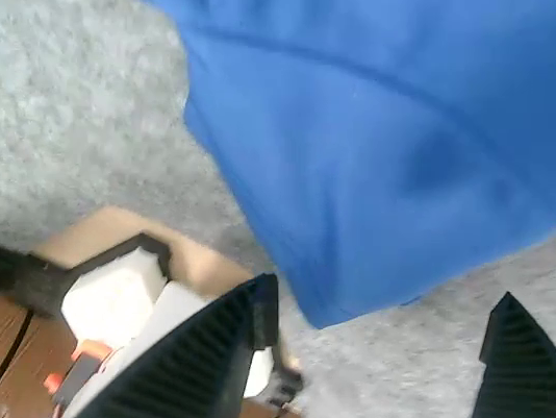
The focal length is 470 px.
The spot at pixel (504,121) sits 14.8 centimeters from the camera.
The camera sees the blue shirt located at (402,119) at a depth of 15.4 centimeters.
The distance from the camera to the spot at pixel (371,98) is 15.3 centimeters.
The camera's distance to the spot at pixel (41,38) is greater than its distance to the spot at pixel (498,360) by 8.0 centimeters.
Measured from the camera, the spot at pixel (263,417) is 28.3 centimeters away.
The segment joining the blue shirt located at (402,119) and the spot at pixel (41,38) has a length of 13.1 centimeters.
